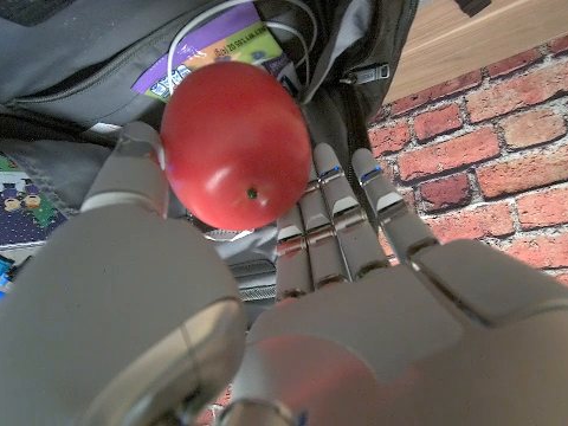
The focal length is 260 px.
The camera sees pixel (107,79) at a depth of 9.8 inches.
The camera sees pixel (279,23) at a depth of 9.2 inches.
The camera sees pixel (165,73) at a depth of 10.1 inches.
